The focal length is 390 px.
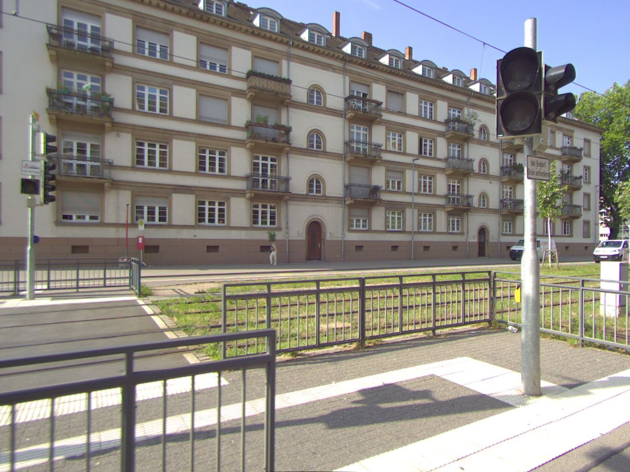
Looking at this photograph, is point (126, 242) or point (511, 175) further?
point (511, 175)

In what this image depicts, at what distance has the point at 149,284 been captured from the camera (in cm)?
1217

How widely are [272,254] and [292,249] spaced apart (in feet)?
8.49

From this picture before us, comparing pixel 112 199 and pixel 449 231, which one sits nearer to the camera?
pixel 112 199

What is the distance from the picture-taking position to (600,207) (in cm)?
5336

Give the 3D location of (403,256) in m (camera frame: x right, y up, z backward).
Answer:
(7.03, -1.58, -30.78)

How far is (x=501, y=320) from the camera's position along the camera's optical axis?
7.24 meters

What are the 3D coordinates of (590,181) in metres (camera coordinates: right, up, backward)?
(33.93, 6.46, -48.07)

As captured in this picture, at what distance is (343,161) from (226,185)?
31.0 feet

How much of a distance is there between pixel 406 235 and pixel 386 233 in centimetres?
226

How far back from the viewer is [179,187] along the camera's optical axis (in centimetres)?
2355

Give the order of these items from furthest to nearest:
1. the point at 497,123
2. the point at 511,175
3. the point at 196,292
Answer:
1. the point at 511,175
2. the point at 196,292
3. the point at 497,123

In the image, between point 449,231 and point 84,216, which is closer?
point 84,216

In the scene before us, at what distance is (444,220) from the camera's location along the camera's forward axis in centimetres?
3517

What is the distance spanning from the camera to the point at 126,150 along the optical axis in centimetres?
2211

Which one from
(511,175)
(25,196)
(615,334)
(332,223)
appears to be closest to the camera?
(615,334)

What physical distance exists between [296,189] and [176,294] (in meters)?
18.2

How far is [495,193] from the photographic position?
38.9 meters

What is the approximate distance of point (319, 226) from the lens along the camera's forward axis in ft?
94.7

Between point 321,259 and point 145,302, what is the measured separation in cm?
1875

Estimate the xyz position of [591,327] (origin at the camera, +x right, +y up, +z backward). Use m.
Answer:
(4.26, -1.36, -6.01)

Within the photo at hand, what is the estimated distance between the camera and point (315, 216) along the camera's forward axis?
93.6ft

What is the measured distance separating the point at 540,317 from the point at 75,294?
1040 cm
